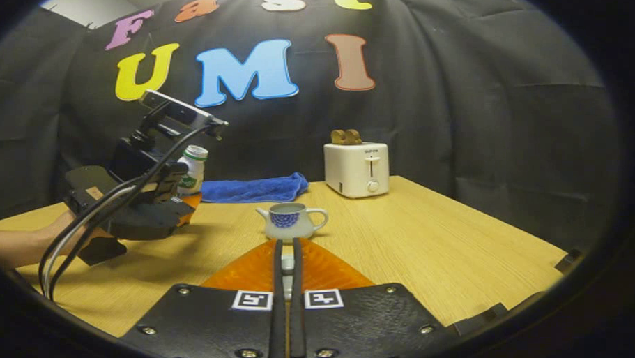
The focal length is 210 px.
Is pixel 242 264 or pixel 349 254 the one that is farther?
pixel 349 254

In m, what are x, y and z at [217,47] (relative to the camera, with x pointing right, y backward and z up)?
(-0.340, -0.565, 0.559)

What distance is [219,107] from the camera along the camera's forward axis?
0.629 metres

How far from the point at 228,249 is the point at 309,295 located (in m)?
0.263

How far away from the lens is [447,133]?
0.699 m

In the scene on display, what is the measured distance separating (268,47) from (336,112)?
36.0 cm

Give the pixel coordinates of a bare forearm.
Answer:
(14, 245)

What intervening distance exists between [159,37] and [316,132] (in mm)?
873

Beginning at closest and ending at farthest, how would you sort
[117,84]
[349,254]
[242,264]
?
1. [242,264]
2. [349,254]
3. [117,84]

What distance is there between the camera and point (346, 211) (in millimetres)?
464

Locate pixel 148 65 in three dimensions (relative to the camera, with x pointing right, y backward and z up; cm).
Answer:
(-68.4, -53.6, 55.9)

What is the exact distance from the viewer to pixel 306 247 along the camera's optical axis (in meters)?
0.129

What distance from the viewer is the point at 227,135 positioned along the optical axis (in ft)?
2.159

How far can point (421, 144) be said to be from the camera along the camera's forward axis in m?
0.716

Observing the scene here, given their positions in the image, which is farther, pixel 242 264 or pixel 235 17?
pixel 235 17

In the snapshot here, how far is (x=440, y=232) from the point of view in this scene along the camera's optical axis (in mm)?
317

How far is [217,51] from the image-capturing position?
57.0cm

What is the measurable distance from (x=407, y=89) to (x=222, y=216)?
0.782 meters
